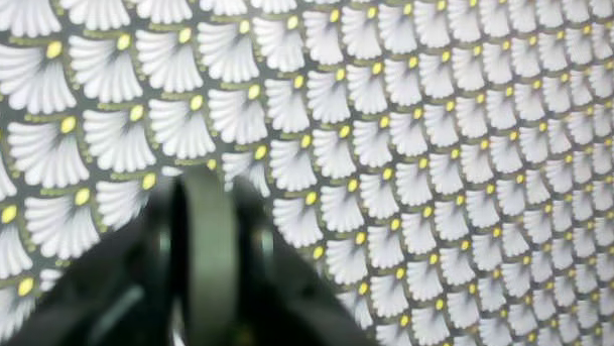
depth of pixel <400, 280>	30.5 cm
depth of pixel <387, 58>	30.7 cm
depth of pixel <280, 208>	25.6 cm
